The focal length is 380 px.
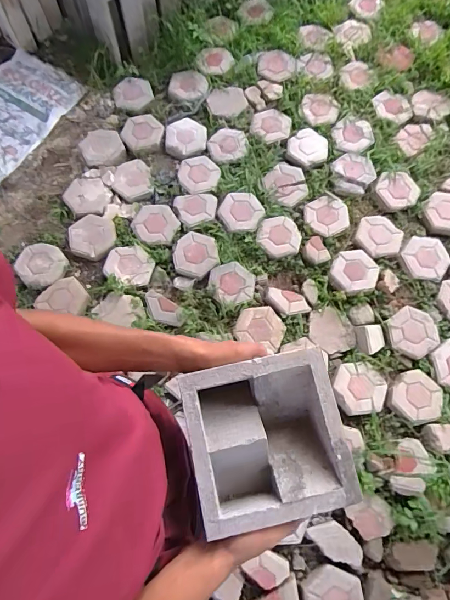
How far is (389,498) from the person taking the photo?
4.467ft

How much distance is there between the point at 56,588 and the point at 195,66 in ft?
7.11

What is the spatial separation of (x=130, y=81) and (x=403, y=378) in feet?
6.11

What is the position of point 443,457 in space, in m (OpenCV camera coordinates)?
(0.783, 0.565, 1.344)

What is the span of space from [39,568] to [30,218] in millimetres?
1751

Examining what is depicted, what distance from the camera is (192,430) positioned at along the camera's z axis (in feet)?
1.57

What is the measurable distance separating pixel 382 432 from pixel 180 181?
1.38 metres

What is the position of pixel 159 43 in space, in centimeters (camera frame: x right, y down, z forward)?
(-31.1, -122.7, 179.6)

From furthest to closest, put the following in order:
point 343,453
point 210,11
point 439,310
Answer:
point 210,11, point 439,310, point 343,453

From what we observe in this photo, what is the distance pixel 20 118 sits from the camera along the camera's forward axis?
1.84 m

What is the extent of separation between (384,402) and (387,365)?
0.500 feet

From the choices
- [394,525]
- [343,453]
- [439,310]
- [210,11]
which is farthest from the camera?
[210,11]

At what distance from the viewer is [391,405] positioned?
1455 millimetres

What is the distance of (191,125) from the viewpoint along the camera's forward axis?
1.85 meters

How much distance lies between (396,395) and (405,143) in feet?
3.98

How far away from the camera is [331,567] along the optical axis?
1.29 meters

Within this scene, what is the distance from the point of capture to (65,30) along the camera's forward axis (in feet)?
6.21

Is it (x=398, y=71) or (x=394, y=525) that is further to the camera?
(x=398, y=71)

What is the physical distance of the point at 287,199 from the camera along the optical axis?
1740 millimetres

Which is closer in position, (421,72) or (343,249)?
(343,249)

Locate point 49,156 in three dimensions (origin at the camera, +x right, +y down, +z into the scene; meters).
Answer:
(-0.848, -0.692, 1.811)

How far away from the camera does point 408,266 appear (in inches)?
65.02

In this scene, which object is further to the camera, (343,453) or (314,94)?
(314,94)
